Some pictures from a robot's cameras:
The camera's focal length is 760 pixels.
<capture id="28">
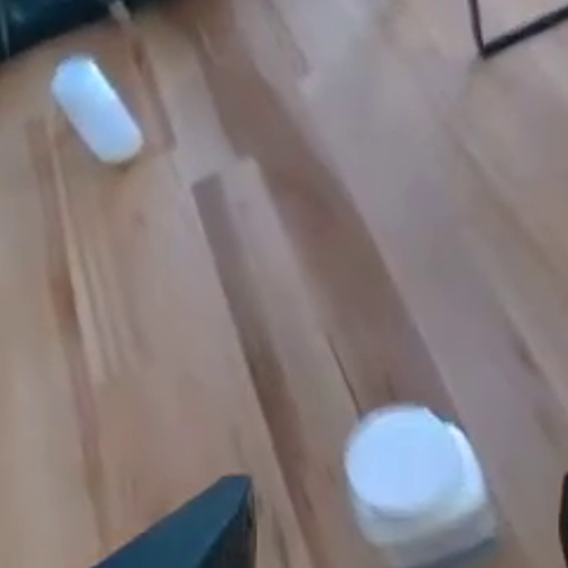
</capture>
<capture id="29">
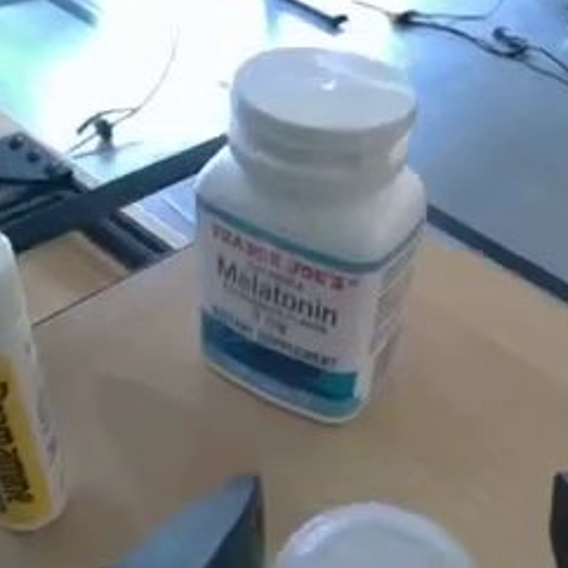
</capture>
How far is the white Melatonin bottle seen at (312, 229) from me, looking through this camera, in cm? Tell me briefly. Maybe 16.3 cm.
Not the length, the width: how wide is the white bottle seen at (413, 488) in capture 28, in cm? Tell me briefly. 4.8 cm
